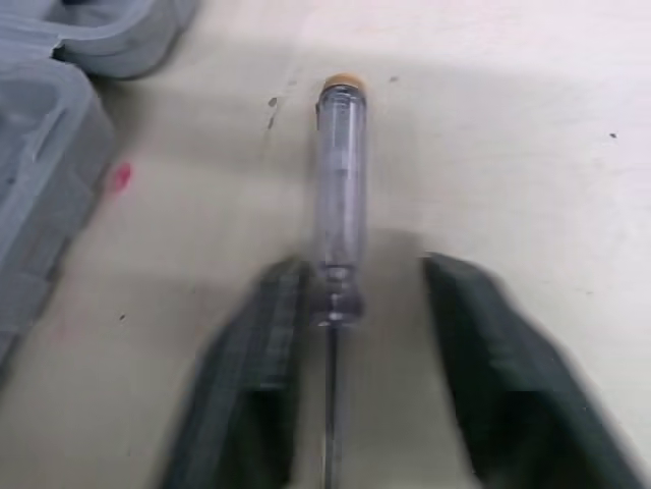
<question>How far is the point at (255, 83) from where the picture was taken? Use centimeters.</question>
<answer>12.3 cm</answer>
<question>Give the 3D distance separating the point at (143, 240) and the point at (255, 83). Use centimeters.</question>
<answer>5.9 cm</answer>
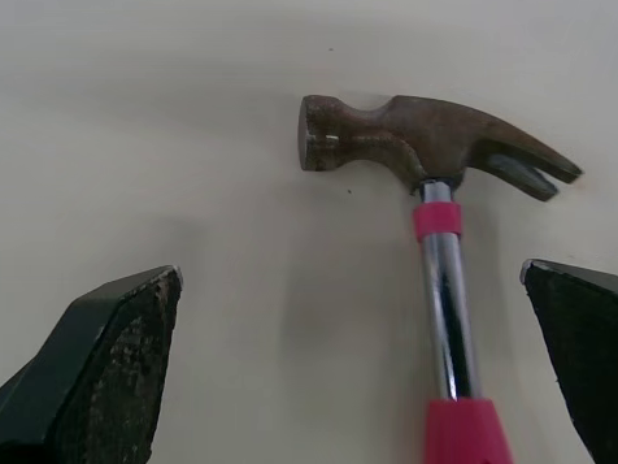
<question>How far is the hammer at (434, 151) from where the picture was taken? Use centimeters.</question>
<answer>12.7 cm</answer>
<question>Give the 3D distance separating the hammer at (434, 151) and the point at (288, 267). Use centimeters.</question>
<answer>4.6 cm</answer>
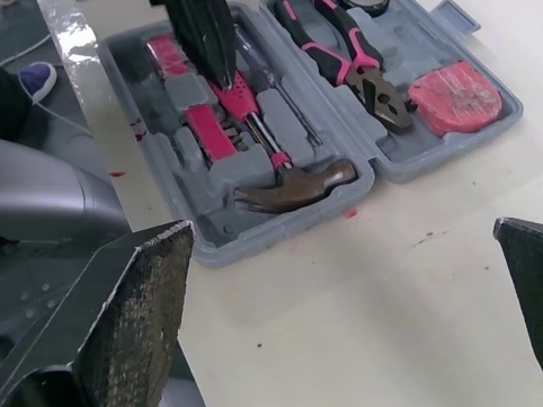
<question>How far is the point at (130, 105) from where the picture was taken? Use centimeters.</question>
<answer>29.1 cm</answer>
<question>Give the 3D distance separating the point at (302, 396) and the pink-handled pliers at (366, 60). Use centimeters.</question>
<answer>22.7 cm</answer>
